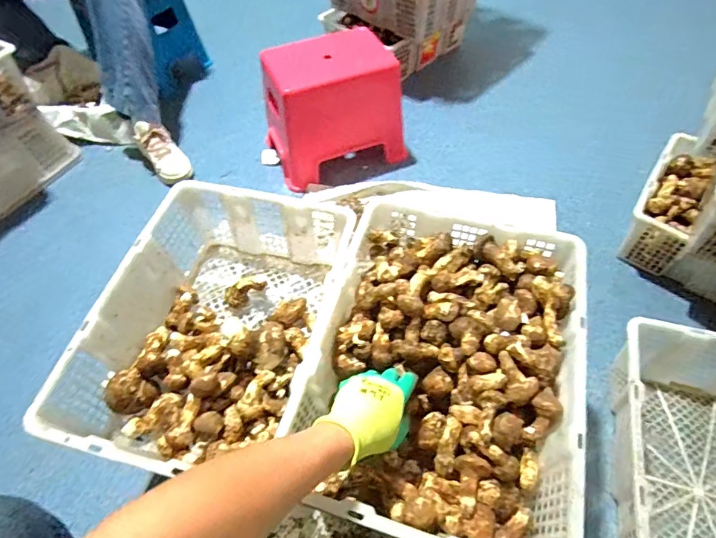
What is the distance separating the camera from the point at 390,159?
1417 mm

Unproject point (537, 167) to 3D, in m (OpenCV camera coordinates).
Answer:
(0.572, -0.324, 1.418)

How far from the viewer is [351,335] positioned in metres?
0.67

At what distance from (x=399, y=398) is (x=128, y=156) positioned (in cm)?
137.3

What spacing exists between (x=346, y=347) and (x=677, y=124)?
1.50 m

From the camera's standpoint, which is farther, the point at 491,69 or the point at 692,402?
the point at 491,69

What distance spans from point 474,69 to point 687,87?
2.883 ft

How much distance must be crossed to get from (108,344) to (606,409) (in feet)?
3.16

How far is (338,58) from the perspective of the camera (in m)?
1.28

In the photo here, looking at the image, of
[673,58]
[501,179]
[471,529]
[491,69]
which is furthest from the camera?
[491,69]

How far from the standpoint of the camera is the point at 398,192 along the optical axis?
4.361 feet

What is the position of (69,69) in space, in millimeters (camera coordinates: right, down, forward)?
(-1159, -798, 1785)

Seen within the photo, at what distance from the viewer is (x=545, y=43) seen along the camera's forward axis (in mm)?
1994

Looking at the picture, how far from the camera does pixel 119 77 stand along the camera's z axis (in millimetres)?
1314

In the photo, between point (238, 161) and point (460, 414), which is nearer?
point (460, 414)

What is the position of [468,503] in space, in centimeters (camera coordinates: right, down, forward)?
(13.5, 28.6, 54.3)

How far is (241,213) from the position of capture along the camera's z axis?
2.907 ft

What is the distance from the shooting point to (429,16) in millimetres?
1523

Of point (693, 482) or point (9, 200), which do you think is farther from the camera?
point (9, 200)

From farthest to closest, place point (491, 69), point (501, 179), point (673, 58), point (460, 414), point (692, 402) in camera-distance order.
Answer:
point (491, 69), point (673, 58), point (501, 179), point (692, 402), point (460, 414)

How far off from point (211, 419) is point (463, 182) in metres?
1.06

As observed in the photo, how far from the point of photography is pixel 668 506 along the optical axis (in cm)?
82.0

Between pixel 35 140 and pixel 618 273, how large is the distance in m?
1.80
